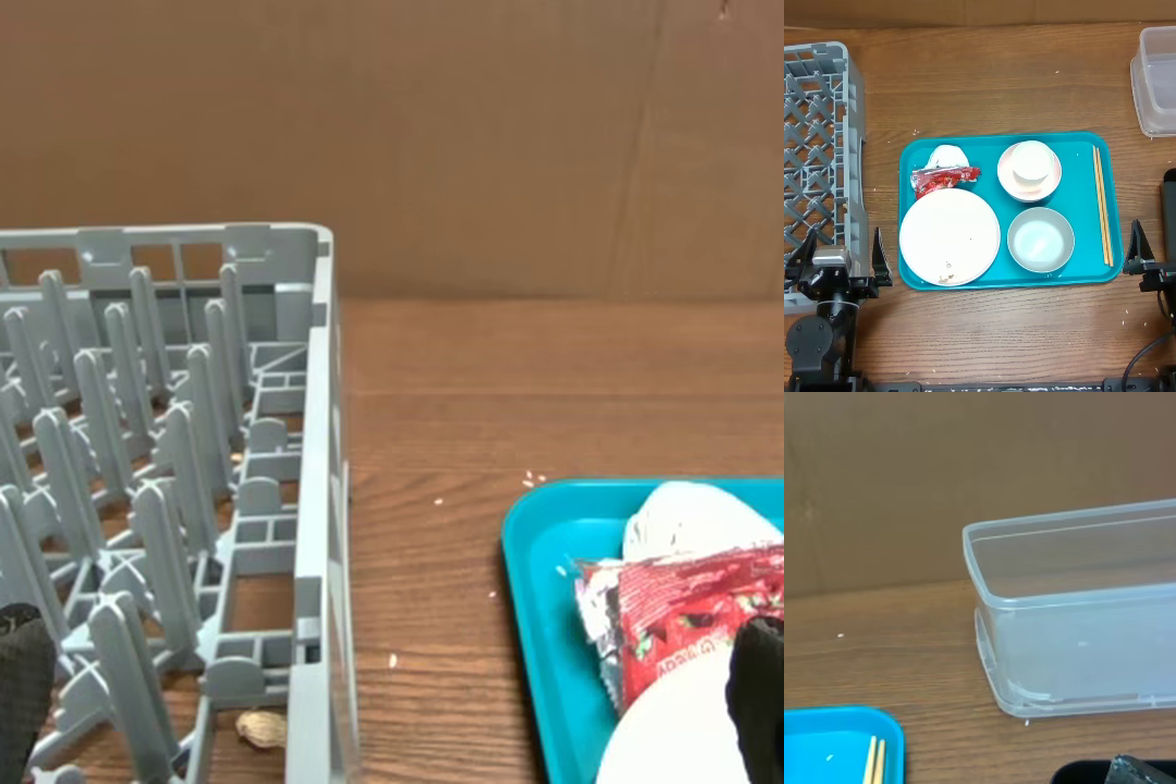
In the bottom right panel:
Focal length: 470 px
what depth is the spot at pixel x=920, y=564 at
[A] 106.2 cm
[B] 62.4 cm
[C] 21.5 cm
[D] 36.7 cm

B

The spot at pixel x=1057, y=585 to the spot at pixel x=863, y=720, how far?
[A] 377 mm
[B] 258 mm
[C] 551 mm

B

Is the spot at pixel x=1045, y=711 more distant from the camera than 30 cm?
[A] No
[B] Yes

B

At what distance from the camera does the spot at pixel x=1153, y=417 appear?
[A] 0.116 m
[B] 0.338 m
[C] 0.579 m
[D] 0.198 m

C

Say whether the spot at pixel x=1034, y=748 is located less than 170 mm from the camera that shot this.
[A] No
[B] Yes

A

